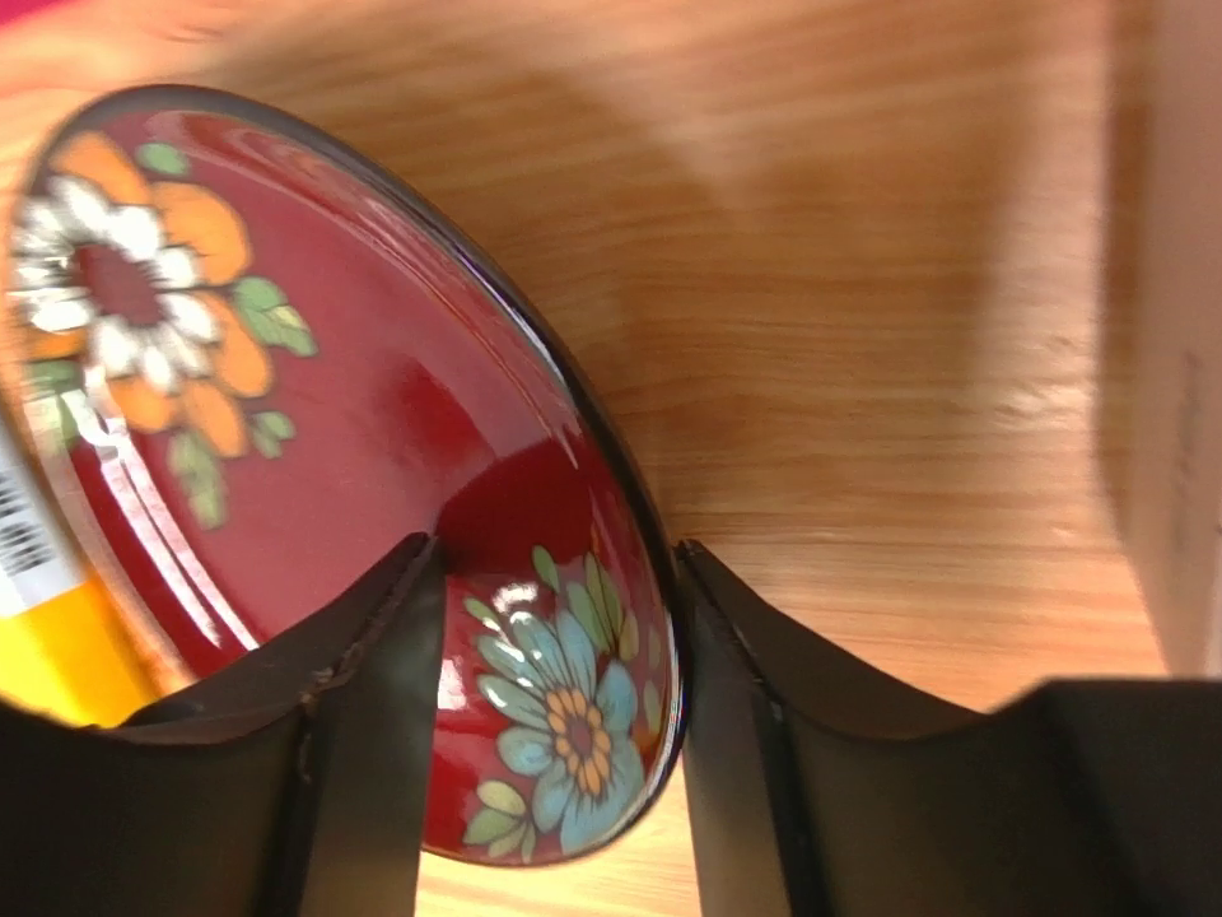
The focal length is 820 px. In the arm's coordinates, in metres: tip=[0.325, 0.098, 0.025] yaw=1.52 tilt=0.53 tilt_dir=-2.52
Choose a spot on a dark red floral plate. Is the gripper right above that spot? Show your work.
Dark red floral plate: pixel (311, 399)
Where the gripper would land: (555, 550)
Error right in the image ≈ -0.044 m
Error up in the image ≈ 0.026 m
Image right, in the arm's axes = (cos(yaw), sin(yaw)) = (cos(1.52), sin(1.52)) = (0.051, 0.999)
Image up, in the arm's axes = (-sin(yaw), cos(yaw)) = (-0.999, 0.051)
Move = error right · image right + error up · image up = -0.044 · (0.051, 0.999) + 0.026 · (-0.999, 0.051) = (-0.028, -0.043) m
Target = tip + move = (0.325, 0.098) + (-0.028, -0.043) = (0.297, 0.055) m
Length of the move = √((-0.028)² + (-0.043)²) = 0.051 m
Lined up (within 0.02 m)? 0.051 ≥ 0.02, so no
